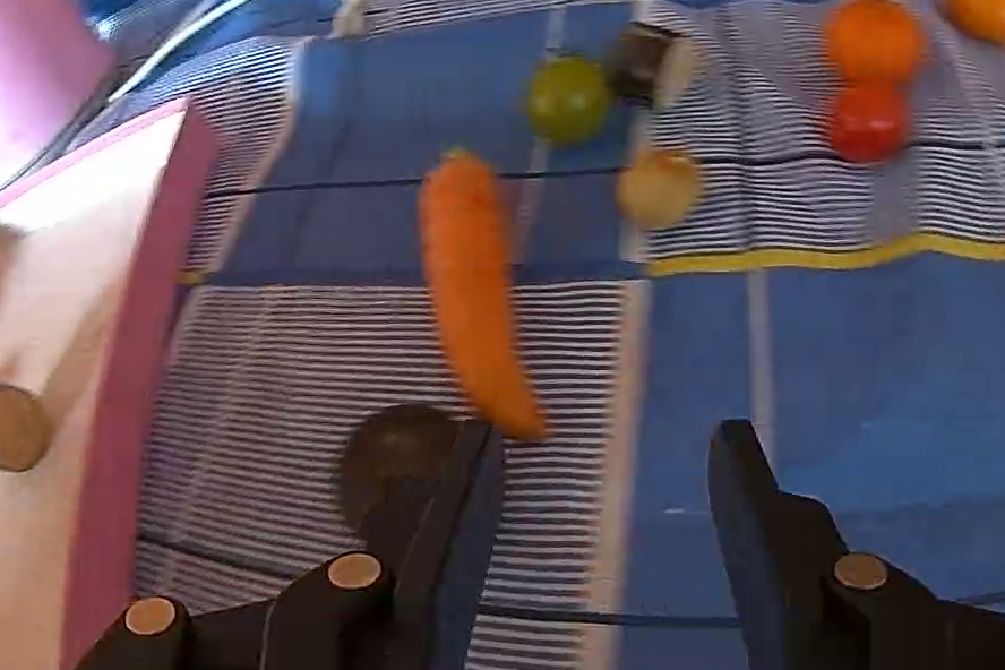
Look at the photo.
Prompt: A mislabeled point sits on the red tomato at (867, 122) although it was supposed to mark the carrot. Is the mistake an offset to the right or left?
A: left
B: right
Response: B: right

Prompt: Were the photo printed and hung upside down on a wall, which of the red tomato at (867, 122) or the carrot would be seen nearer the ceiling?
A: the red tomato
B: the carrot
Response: B: the carrot

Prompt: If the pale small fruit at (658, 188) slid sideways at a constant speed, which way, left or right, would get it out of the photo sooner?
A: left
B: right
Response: B: right

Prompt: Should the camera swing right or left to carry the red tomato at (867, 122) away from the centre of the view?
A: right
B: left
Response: B: left

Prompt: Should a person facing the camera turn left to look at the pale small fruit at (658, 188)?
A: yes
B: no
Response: A: yes

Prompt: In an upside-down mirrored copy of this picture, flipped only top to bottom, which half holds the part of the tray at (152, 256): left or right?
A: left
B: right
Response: A: left

